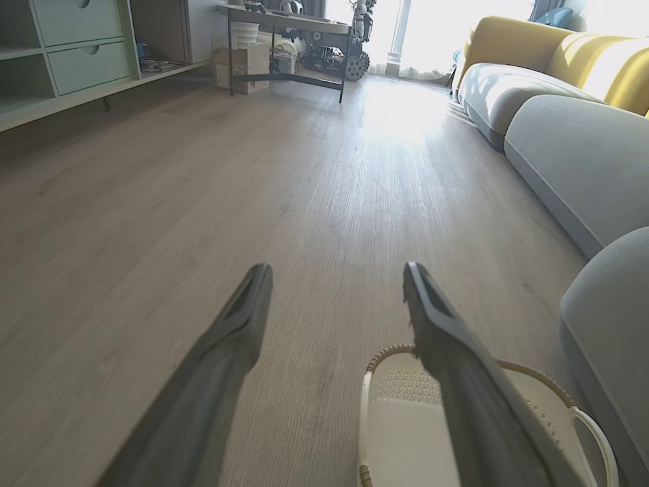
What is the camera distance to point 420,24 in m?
3.413

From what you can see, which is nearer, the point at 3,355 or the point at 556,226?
the point at 3,355

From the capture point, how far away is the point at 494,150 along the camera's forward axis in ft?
5.941

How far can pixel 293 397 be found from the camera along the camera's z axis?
0.564 metres

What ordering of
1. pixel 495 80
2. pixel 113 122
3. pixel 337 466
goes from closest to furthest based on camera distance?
pixel 337 466
pixel 113 122
pixel 495 80

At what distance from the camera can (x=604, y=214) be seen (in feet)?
2.846

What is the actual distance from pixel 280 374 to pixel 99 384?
0.959 feet

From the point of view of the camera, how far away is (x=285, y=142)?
1554 mm

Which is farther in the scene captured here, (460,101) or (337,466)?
(460,101)

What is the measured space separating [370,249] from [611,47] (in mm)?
2121

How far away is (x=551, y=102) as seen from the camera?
133.2cm

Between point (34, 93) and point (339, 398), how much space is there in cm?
143.3

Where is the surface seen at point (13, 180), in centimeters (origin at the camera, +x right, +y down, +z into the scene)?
(-98.5, -20.0, 106.5)

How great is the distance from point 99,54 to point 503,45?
8.932 ft

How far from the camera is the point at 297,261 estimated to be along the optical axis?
86.1cm

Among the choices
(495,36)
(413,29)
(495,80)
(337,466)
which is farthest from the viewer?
(413,29)

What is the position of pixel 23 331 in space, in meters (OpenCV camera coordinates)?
(-0.558, 0.164, 0.632)

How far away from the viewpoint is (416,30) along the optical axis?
345.2 centimetres

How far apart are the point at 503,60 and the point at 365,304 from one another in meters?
2.742

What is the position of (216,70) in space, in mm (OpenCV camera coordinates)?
(-705, -1133, 2156)

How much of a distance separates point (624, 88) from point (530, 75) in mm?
541

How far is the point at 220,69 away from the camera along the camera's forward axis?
214.1 cm

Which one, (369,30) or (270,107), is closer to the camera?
(270,107)
